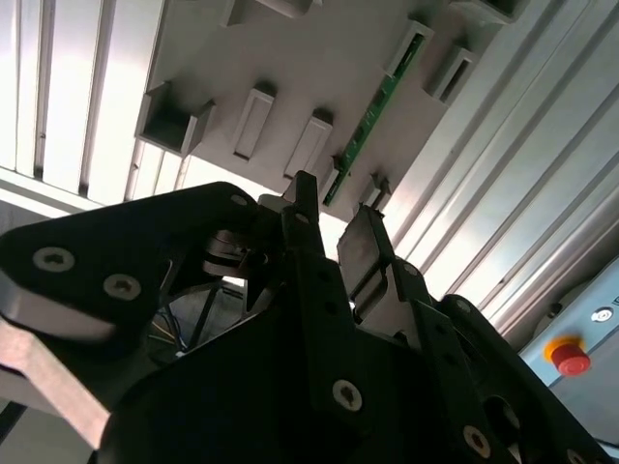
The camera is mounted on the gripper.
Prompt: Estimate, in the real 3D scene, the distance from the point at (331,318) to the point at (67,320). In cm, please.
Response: 4.9 cm

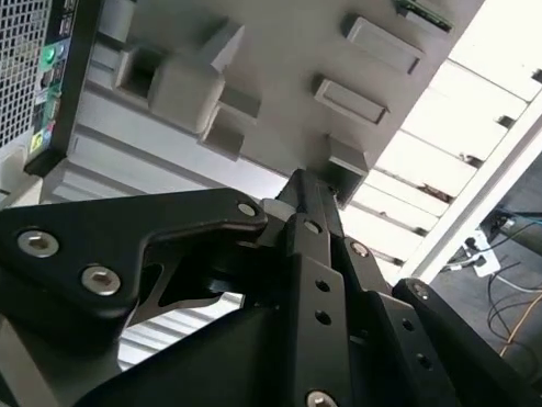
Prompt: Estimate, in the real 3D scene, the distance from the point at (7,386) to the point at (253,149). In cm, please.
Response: 29.7 cm

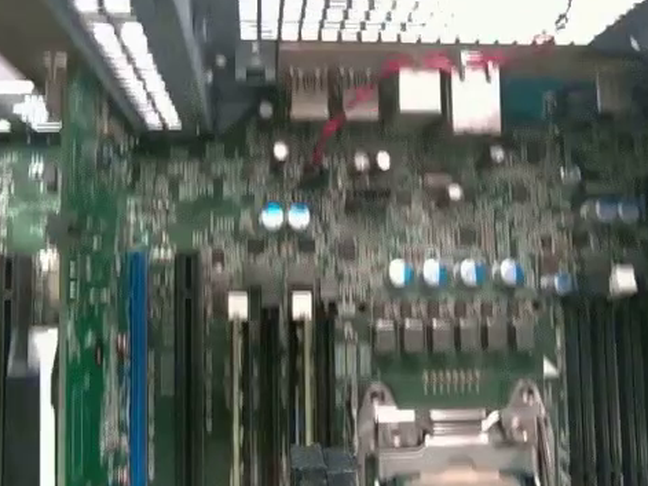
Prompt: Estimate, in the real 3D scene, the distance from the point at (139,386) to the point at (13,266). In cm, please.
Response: 6.1 cm

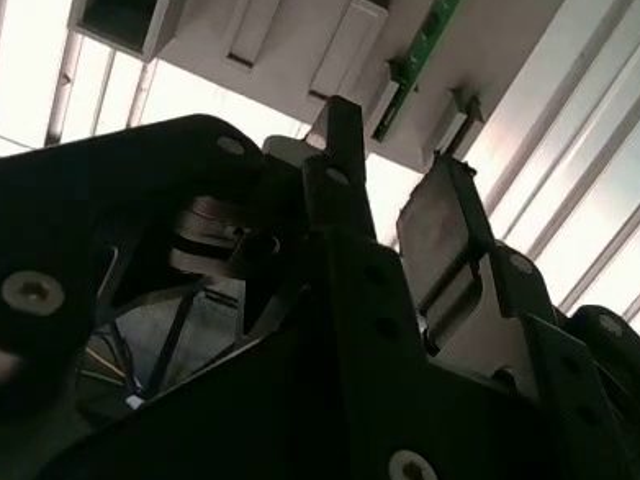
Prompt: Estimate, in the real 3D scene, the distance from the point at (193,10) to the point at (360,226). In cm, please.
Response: 23.4 cm

